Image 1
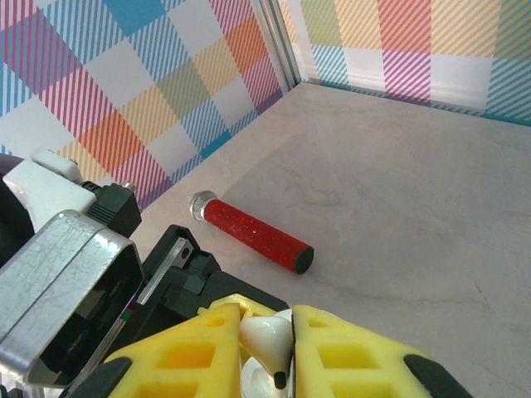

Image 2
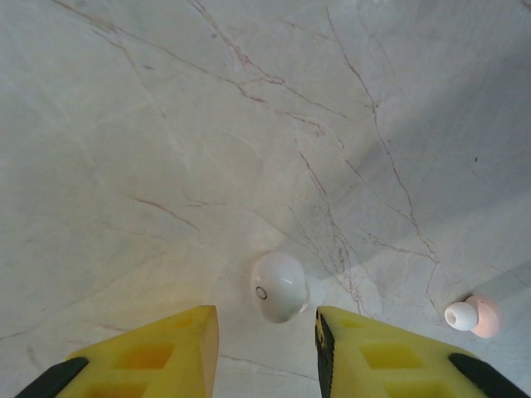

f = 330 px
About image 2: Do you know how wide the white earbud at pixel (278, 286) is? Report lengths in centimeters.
2.0 centimetres
